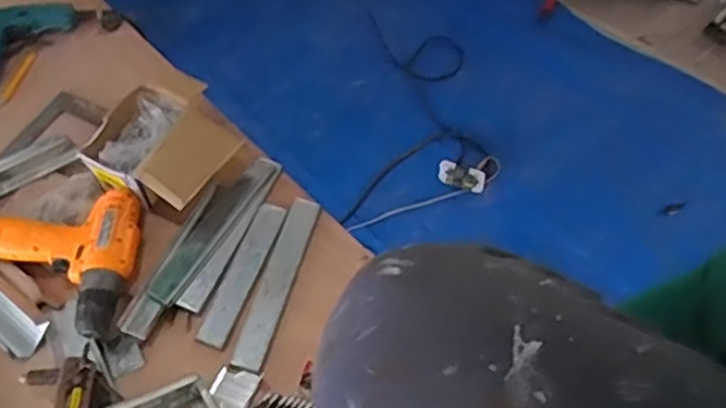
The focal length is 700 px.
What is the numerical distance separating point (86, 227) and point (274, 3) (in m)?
1.266

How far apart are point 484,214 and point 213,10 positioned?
985 mm

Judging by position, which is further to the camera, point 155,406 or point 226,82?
point 226,82

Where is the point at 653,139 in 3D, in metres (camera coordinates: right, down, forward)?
(0.716, -0.158, 1.728)

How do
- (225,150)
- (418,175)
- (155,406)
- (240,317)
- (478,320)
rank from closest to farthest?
(478,320)
(155,406)
(240,317)
(225,150)
(418,175)

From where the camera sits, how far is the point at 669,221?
162.9 cm

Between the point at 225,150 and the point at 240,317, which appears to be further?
the point at 225,150

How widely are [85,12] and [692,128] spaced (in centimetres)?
141.1

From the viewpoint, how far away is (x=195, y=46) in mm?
1955

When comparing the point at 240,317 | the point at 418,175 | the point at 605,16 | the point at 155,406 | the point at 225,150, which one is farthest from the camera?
the point at 605,16

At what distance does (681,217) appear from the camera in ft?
5.335

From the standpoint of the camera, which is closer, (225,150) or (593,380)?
(593,380)

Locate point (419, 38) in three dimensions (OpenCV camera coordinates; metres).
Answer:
(0.160, -0.467, 1.983)

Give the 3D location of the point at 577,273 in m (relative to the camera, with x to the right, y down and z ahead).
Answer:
(0.504, 0.164, 1.652)

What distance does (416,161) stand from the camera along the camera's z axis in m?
1.804

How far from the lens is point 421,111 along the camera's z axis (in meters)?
1.871

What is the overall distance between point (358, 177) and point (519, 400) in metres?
1.537

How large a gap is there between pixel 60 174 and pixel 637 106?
1.416 m

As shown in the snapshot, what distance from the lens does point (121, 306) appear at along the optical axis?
849 mm

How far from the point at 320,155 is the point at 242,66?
325 millimetres

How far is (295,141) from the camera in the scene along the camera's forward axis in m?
1.883

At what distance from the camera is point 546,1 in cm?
202.8

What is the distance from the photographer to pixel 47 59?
1.073 m
